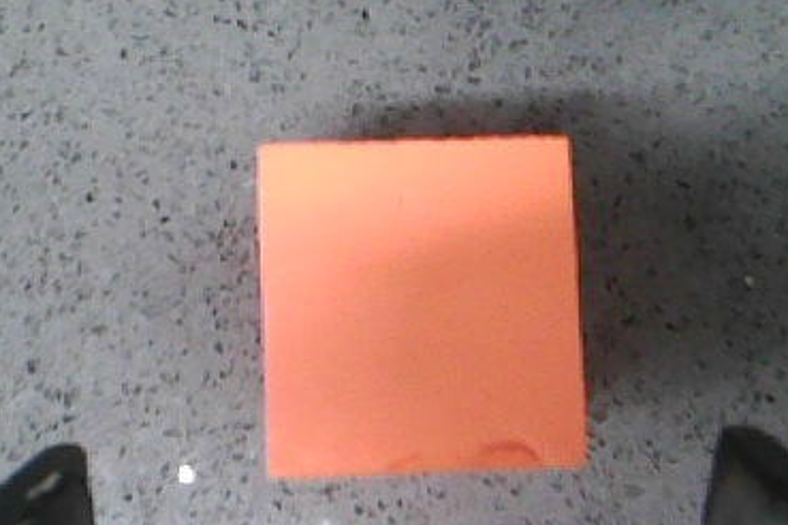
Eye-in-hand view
the orange cube observed depth (inches) = 7.7
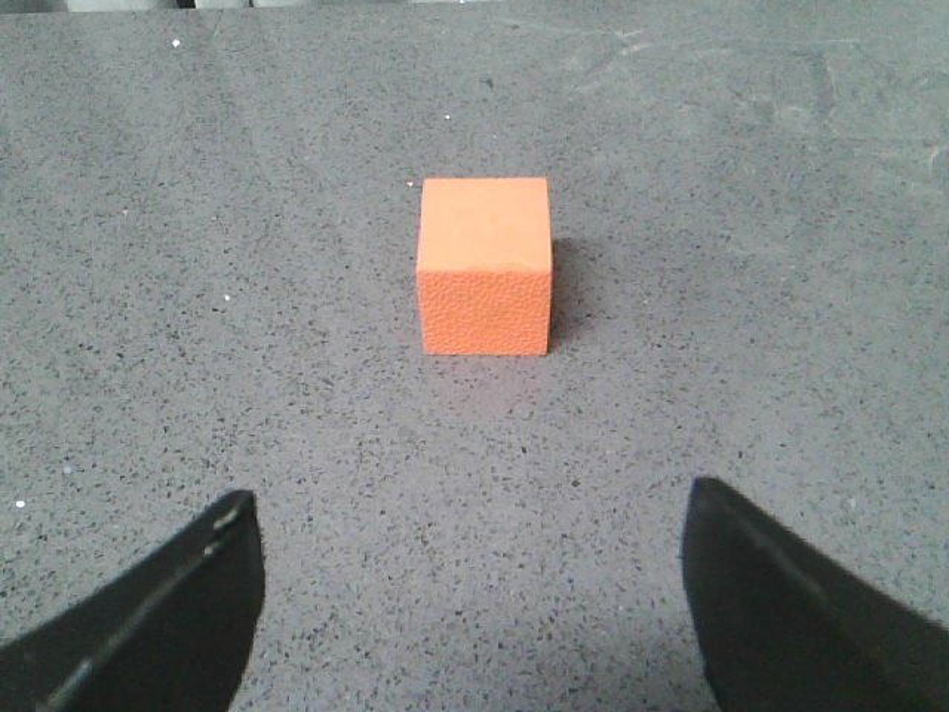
the orange cube observed depth (inches) = 12.3
